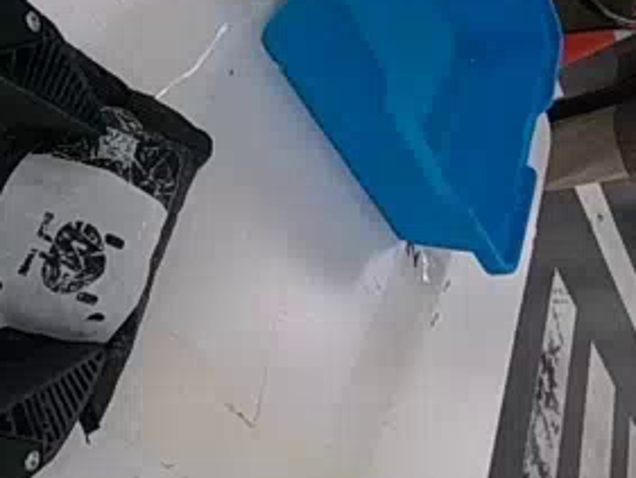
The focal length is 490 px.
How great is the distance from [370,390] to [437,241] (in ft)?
0.380

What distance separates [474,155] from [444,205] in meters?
0.133

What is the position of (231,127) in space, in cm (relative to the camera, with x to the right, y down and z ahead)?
(-4.7, -6.0, 26.3)

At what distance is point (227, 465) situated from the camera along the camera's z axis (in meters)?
0.235

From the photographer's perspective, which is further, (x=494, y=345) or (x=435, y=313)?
(x=494, y=345)

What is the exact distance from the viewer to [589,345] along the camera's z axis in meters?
3.685

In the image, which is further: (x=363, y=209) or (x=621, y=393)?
(x=621, y=393)

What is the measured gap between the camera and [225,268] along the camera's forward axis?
0.249 metres

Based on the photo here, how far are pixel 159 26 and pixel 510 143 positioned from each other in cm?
31.4

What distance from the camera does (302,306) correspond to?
11.47 inches

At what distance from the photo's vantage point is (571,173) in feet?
4.159

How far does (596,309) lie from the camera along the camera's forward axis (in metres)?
3.930

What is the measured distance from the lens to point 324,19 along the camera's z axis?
0.260m

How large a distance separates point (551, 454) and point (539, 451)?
0.572ft

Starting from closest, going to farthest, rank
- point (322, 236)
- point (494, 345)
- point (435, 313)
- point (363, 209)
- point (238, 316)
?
point (238, 316)
point (322, 236)
point (363, 209)
point (435, 313)
point (494, 345)

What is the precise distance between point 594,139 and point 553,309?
7.601ft

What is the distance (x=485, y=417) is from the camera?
0.451 meters

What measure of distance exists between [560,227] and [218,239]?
374.5cm

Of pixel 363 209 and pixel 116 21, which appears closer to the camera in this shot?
pixel 116 21

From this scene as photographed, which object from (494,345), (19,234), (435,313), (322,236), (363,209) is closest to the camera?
(19,234)

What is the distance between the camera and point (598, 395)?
12.085ft

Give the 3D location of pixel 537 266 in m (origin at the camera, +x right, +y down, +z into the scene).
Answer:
(1.327, 0.166, 3.148)

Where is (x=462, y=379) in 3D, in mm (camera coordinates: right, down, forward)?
(121, 119, 430)
